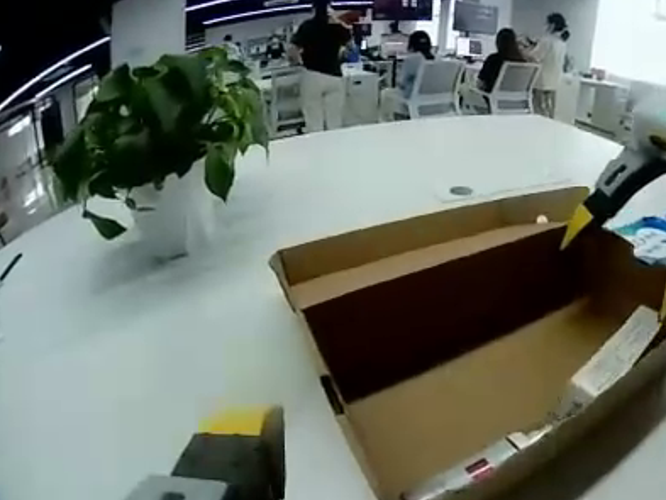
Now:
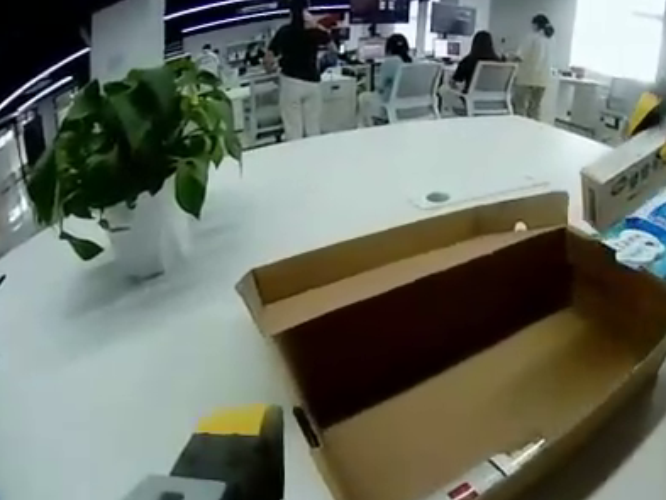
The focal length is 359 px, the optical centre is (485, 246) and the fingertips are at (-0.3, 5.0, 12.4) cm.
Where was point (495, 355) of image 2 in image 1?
[516, 339]
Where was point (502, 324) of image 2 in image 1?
[524, 311]
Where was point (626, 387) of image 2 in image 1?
[638, 374]
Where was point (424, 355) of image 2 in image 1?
[447, 336]
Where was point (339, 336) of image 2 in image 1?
[367, 315]
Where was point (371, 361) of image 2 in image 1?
[397, 340]
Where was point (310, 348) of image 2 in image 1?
[338, 326]
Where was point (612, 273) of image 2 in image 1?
[630, 267]
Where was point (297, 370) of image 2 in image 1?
[324, 345]
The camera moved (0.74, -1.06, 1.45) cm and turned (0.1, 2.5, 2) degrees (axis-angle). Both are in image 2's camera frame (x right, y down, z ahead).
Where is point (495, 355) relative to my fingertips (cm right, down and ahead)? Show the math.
Same point in image 1: (516, 339)
Lens distortion: too large to triangulate
Depth by eye ≈ 31.5 cm
Right of the camera ≈ 0.9 cm
Down from the camera ≈ 9.8 cm
Offset = (right, down, depth) − fingertips = (0.9, 9.8, 31.5) − (-0.3, 5.0, 12.4) = (1.2, 4.8, 19.1) cm
Would the fingertips close on that exact spot? no
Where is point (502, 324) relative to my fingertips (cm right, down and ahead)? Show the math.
Same point in image 1: (524, 311)
Lens distortion: small
With the camera's turn undone = (524, 311) rotated by (-0.1, -2.5, -2) degrees = (510, 310)
Shift in y = 310 − 324 = -14 px
Pixels from centre = 310 − 246 = 64 px
Depth = (focal length × move down − pixels from centre × move ahead) ÷ shift = (359 × (-1.06) − 64 × 1.45) ÷ (-14) = (-380.54 − 92.8) ÷ (-14) = -473.34 ÷ (-14) = 33.8 cm
Right of the camera = (x − centre x) × depth ÷ focal length = (502 − 485) × 33.8 ÷ 359 = 1.6 cm
Down from the camera = (y − centre y) × depth ÷ focal length = (324 − 246) × 33.8 ÷ 359 = 7.3 cm
Offset = (right, down, depth) − fingertips = (1.6, 7.3, 33.8) − (-0.3, 5.0, 12.4) = (1.9, 2.3, 21.4) cm
Would the fingertips close on that exact spot? no
